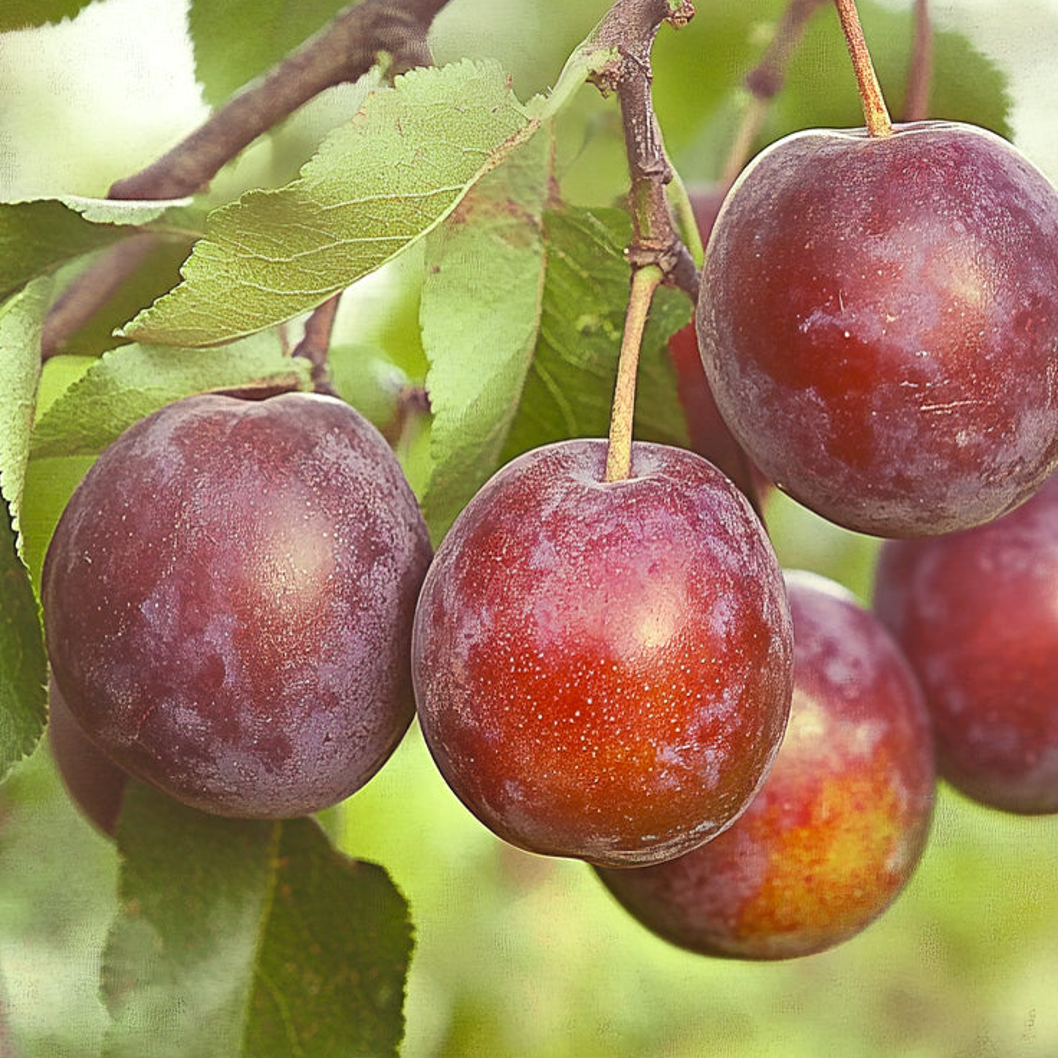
- the ripe purple plum at (605, 654) - width: 45 mm
- the green leaf at (344, 204) camera distance: 232 mm
